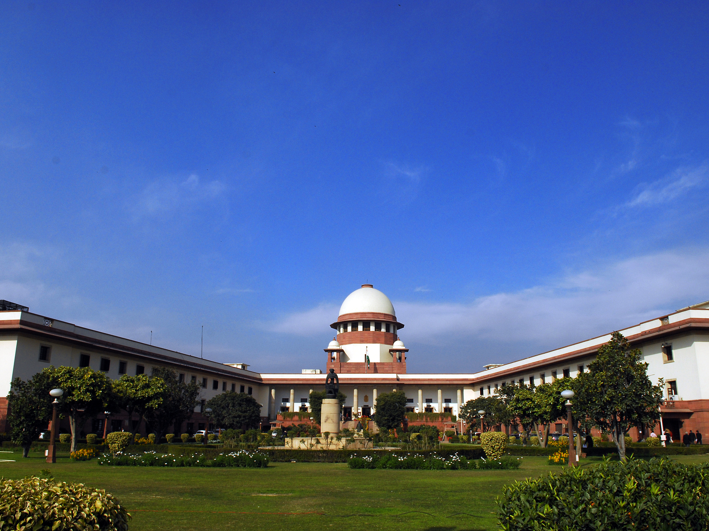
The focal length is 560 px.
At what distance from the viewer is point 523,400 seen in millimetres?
33527

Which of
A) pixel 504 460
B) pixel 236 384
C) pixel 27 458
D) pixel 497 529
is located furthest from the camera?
pixel 236 384

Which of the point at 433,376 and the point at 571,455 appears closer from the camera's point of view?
the point at 571,455

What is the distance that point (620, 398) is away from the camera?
75.1ft

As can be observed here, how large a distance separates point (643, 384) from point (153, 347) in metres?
37.8

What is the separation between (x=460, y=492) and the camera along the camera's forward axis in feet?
42.7

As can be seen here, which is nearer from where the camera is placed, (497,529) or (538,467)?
(497,529)

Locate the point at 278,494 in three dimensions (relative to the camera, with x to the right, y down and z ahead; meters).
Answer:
(-1.69, 5.11, 12.46)

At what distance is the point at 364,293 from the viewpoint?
6718 cm

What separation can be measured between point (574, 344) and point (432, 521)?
37.4 m

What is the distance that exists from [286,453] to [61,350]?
20860 mm

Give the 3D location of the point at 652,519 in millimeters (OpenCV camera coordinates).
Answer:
(2753, 2358, 5166)

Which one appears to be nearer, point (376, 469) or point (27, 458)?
point (376, 469)

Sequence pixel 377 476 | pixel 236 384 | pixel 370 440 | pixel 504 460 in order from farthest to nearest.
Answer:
pixel 236 384 → pixel 370 440 → pixel 504 460 → pixel 377 476

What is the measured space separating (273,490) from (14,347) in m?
25.9

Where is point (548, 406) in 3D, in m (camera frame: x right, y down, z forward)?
(11.24, 8.16, 32.34)

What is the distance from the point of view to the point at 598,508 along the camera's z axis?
5187 millimetres

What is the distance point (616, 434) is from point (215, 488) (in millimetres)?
18828

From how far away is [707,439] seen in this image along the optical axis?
2945 cm

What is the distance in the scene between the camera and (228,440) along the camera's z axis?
30.9m

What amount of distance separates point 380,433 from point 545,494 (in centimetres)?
3142

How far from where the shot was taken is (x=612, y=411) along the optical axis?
2304 cm

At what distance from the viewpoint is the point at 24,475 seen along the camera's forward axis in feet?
50.5
